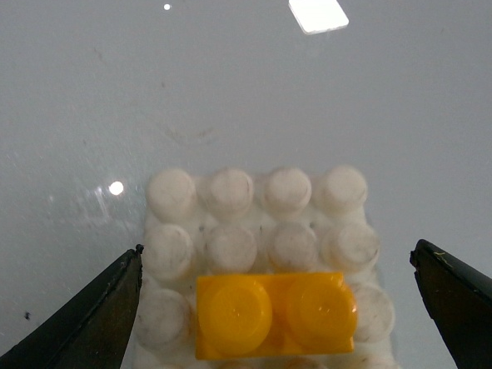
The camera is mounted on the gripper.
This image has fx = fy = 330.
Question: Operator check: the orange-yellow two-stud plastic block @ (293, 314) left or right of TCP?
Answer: right

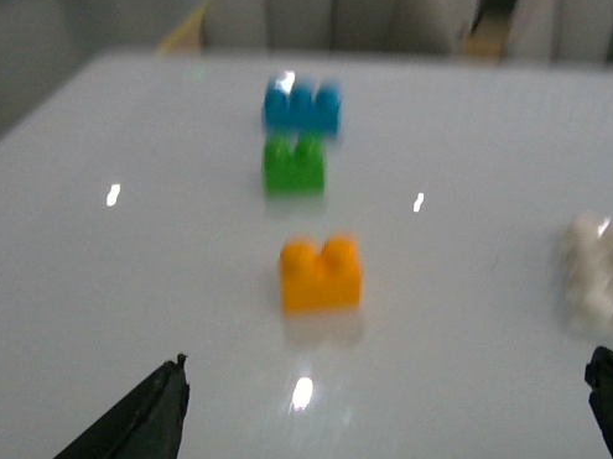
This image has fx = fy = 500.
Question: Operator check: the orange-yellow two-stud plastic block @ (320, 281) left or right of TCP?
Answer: left

